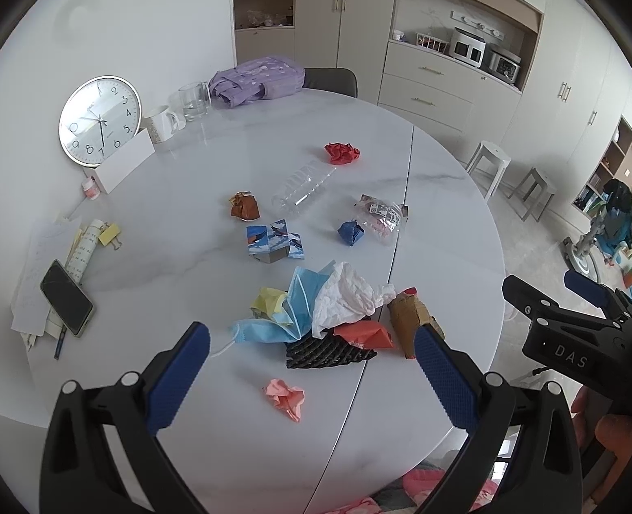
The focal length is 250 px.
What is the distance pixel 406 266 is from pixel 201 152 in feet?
1.80

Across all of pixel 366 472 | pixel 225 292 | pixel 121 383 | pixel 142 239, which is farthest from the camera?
pixel 142 239

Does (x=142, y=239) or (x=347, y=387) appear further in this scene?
(x=142, y=239)

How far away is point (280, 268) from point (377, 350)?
185 mm

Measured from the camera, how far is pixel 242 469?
21.0 cm

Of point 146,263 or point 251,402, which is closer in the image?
point 251,402

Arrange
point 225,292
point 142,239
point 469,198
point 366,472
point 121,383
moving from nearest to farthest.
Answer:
point 121,383 → point 366,472 → point 225,292 → point 142,239 → point 469,198

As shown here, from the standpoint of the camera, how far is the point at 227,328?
0.32m

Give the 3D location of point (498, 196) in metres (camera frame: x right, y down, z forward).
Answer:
(1.664, -0.556, 1.793)

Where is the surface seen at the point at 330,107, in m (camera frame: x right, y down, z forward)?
(0.050, -0.503, 0.741)

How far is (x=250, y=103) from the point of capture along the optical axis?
749 millimetres

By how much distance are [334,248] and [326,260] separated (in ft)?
0.09

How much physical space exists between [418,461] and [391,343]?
17.5 centimetres

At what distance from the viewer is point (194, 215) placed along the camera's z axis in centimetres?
43.1

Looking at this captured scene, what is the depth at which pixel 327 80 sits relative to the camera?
2.765 feet

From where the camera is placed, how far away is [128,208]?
1.438 ft

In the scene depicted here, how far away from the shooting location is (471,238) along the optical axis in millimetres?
441

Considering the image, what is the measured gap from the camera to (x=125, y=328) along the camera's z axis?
0.29m

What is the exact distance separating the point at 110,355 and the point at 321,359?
321 mm

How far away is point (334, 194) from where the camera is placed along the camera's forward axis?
0.48m

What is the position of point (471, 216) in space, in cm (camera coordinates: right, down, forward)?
(34.7, -9.1, 47.8)

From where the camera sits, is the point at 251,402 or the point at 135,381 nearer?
the point at 135,381

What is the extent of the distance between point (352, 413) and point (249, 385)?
0.13 m
